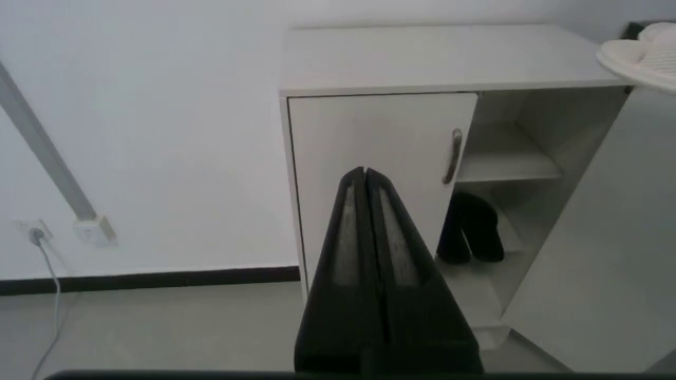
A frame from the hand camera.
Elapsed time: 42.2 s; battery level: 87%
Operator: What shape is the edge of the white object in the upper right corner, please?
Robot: Rounded
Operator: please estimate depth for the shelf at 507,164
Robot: 63.8 centimetres
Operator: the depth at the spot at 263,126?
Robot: 74.6 centimetres
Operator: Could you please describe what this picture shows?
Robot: A black gripper points towards a white cabinet against a white wall, with one door closed and the other side open to show shelves and black footwear.
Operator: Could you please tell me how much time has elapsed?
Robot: The elapsed time is 42.2 s.
